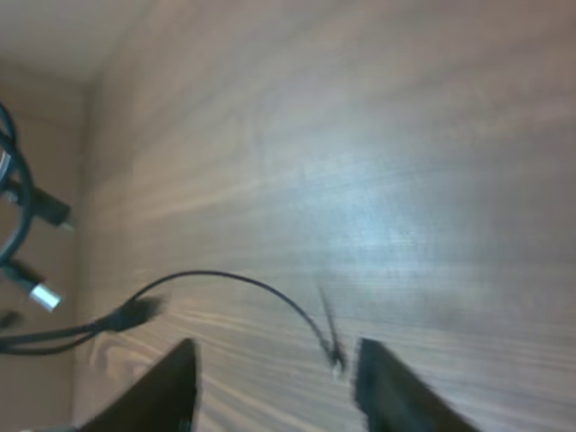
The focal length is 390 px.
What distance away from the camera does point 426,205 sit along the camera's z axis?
0.283 m

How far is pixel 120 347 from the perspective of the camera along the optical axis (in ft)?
2.188

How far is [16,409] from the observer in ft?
2.537

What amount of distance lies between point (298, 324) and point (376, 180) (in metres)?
0.153

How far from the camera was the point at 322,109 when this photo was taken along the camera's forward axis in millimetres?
365

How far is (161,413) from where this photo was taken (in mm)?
65

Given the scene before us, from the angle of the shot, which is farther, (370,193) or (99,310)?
(99,310)

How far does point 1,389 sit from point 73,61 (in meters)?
0.690

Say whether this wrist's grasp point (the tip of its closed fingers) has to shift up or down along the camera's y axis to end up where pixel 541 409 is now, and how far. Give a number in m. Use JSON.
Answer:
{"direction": "down", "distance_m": 0.077}

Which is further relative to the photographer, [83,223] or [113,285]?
[83,223]

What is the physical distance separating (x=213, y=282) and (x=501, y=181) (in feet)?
1.108

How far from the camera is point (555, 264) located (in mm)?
224

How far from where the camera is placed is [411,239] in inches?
11.42

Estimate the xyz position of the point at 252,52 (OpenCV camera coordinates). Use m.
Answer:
(-0.041, -0.192, 0.453)

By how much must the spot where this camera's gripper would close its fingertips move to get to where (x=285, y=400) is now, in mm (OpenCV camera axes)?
(-1, 142, 276)

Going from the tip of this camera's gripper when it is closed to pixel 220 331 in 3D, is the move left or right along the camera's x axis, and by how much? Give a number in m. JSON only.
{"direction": "left", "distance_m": 0.078}

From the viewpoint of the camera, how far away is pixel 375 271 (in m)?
0.310

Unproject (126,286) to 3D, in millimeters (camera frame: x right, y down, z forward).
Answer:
(-278, 121, 666)

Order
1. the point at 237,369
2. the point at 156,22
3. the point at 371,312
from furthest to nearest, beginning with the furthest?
the point at 156,22 > the point at 237,369 > the point at 371,312

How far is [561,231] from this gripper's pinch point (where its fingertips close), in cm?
20.5

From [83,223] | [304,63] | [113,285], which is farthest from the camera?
[83,223]

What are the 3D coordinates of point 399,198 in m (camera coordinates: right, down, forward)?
(0.085, -0.013, 0.300)

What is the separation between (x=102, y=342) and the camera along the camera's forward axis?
73.1 cm

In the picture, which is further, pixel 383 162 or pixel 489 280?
pixel 383 162

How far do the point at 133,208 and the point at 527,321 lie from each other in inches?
23.88

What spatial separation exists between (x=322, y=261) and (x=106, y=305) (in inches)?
21.58

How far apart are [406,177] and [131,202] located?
528 mm
